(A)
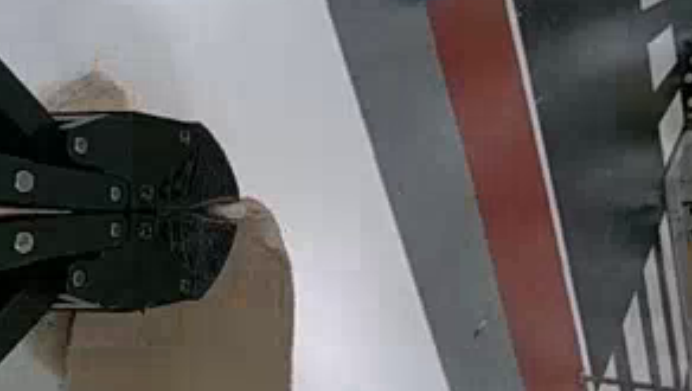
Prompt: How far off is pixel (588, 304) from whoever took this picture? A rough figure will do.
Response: About 11 ft

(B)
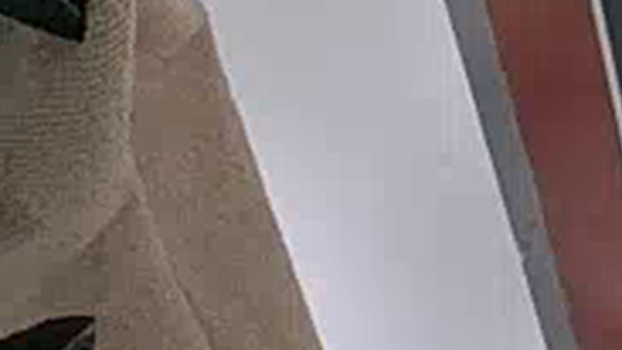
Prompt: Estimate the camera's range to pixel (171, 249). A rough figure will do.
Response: About 1 ft

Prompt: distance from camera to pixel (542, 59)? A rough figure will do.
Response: About 8 ft

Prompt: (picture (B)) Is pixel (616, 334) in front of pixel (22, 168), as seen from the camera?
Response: No

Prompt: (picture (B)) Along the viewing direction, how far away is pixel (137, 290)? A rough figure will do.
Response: About 1 ft

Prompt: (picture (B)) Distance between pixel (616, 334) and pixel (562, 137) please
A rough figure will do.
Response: About 3 ft

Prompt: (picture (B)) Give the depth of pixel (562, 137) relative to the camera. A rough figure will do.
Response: About 8 ft

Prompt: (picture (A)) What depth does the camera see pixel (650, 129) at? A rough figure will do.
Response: About 18 ft

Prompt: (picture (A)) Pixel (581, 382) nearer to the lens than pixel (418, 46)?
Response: No

